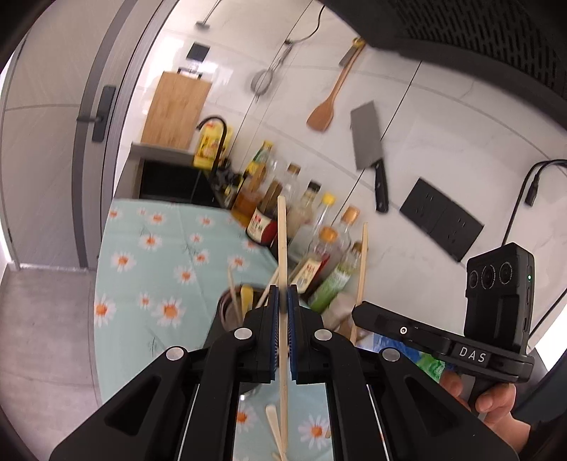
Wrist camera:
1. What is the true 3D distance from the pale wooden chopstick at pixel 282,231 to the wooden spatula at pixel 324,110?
23.8in.
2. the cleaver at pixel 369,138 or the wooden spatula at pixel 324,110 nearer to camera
The cleaver.
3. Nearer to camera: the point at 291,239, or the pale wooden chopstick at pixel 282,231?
The pale wooden chopstick at pixel 282,231.
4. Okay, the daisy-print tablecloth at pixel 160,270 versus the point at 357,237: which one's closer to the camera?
The daisy-print tablecloth at pixel 160,270.
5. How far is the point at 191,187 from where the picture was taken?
40.4in.
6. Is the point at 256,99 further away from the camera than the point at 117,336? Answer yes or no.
Yes.
